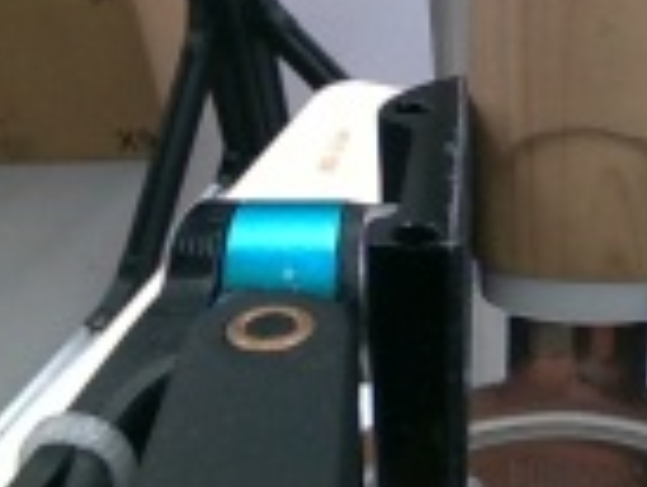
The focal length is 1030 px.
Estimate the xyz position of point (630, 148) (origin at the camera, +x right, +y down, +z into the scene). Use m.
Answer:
(0.029, -0.009, 0.093)

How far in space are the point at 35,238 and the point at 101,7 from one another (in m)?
0.377

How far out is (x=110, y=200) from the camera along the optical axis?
1.732 meters

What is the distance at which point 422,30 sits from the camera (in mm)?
1983

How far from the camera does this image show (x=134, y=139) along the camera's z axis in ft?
5.758

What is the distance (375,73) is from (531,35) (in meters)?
1.820

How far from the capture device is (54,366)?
1.468 metres

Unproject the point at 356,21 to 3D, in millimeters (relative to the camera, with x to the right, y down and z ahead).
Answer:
(69, -450, 2052)

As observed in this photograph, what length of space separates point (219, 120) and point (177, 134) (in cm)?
13.9

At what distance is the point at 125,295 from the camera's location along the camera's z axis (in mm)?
1516

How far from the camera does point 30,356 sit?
1.488 m

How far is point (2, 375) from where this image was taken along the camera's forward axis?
4.828 ft

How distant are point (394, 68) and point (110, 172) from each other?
1.759ft

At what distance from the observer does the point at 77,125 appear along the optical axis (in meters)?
1.752

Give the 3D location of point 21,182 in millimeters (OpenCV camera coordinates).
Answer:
(-498, -109, 1806)

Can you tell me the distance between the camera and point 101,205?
172.9 cm
